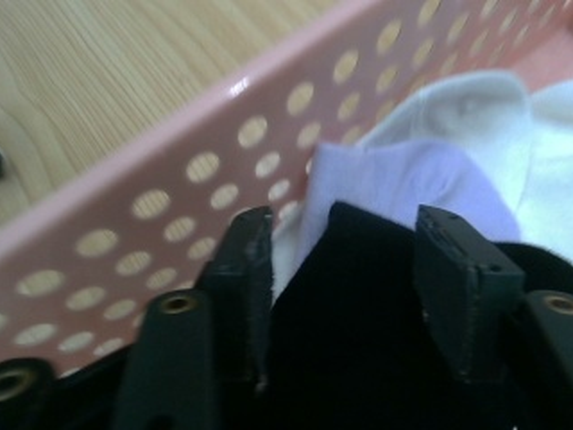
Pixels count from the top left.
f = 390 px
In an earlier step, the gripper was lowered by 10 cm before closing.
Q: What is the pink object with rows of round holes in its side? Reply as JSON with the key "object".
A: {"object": "basket"}
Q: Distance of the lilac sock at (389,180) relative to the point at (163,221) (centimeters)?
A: 7.4 cm
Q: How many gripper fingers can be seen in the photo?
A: Two fingers
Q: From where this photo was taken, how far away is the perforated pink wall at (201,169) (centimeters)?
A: 9.6 cm
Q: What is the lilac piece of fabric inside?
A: The basket
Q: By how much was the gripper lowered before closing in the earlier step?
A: The gripper was lowered by 10 cm.
